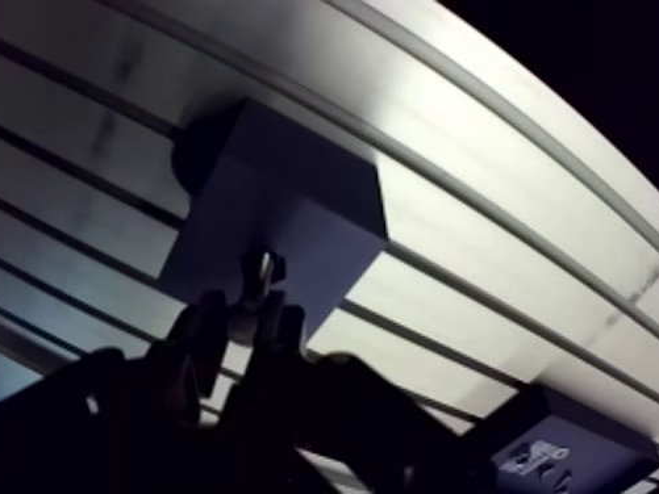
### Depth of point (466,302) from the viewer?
12.1 inches

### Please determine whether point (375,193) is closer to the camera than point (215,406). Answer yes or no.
yes

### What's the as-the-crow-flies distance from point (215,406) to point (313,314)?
7.6 inches

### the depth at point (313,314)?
8.7 inches

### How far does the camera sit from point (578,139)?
9.6 inches

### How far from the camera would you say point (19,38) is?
8.4 inches

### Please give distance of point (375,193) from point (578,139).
4.7 inches

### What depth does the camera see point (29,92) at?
9.1 inches

